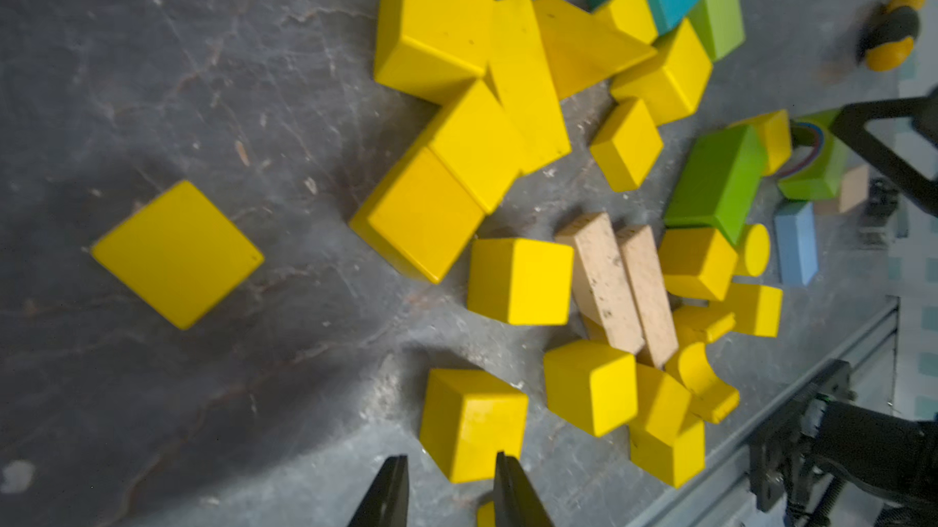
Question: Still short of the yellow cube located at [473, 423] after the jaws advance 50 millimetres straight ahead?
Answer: no

